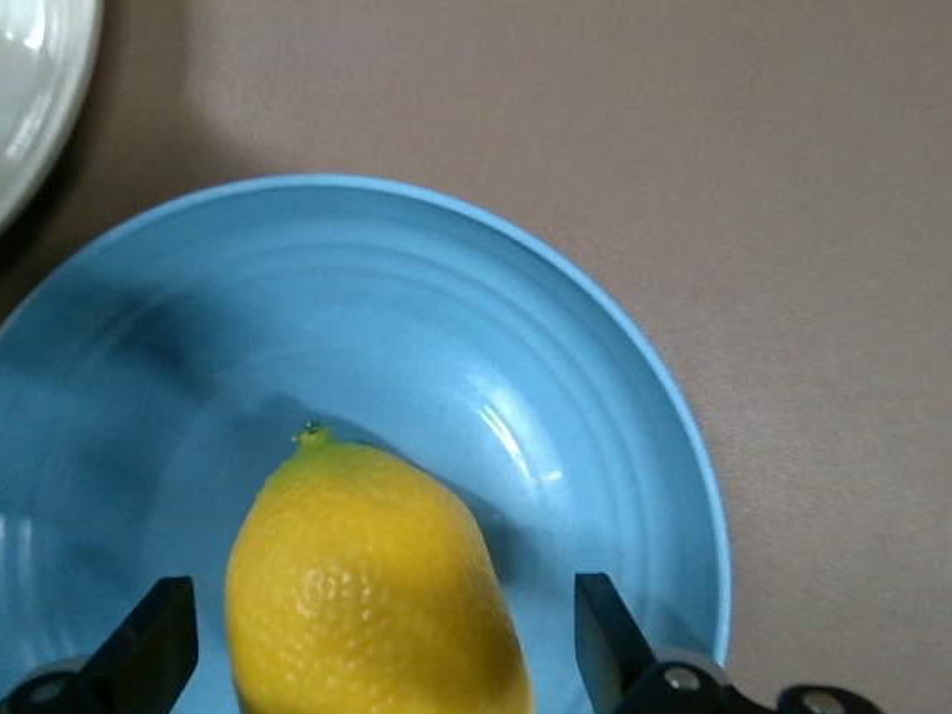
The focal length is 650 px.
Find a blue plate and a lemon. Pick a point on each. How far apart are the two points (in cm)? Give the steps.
Blue plate: at (394, 281), depth: about 16.0 cm
Lemon: at (377, 606), depth: about 11.5 cm
Difference in the image plane: about 6.3 cm
Depth difference = 16.0 - 11.5 = 4.5 cm
Total distance = sqrt(difference in the image plane^2 + depth difference^2) = sqrt(6.3^2 + 4.5^2) = 7.7 cm
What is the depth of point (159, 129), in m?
0.176
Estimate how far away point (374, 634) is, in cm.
11.3
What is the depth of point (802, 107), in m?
0.171
